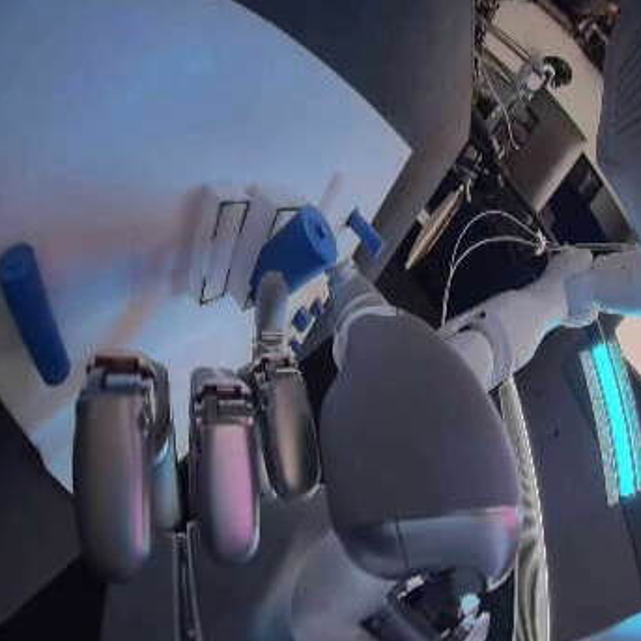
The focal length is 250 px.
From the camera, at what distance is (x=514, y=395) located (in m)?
2.37

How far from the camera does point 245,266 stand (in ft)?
0.48

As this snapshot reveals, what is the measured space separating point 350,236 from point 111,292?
259mm

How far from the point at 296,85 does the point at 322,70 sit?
19 mm

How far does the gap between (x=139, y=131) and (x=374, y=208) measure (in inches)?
11.39

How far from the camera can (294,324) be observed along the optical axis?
0.31 metres

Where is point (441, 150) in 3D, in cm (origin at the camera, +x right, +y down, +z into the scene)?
(23.0, -26.3, 41.1)

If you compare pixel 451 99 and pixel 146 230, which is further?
pixel 451 99

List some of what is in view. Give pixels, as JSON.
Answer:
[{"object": "blue cylindrical rod", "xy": [32, 313]}]

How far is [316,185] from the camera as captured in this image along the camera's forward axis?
17.9cm

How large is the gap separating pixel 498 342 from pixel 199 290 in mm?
377

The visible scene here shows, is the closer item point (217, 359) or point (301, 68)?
point (301, 68)

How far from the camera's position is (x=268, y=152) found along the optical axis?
0.12m

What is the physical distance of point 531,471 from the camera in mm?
1656

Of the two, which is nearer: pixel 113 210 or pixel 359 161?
pixel 113 210

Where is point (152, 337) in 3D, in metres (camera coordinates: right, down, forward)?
(-0.101, 0.007, 0.130)

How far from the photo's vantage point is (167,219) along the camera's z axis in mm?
98

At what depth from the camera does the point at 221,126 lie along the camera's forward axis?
92mm
